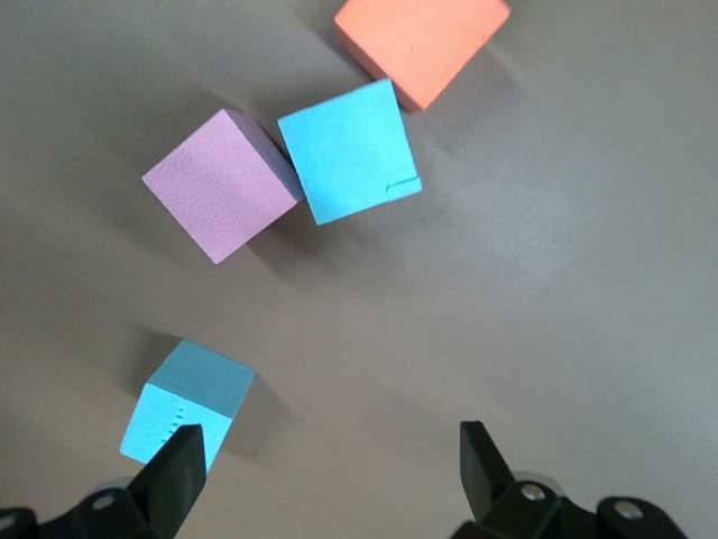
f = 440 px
After a horizontal flip of the picture, would the purple block @ [226, 182] sit further to the left or right than the light blue block @ [348, 145]? Return JSON.

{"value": "right"}

If one arm comes in from the left edge of the photo and another from the right, which arm is farther from the purple block @ [226, 182], right or left? Return JSON.

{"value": "right"}

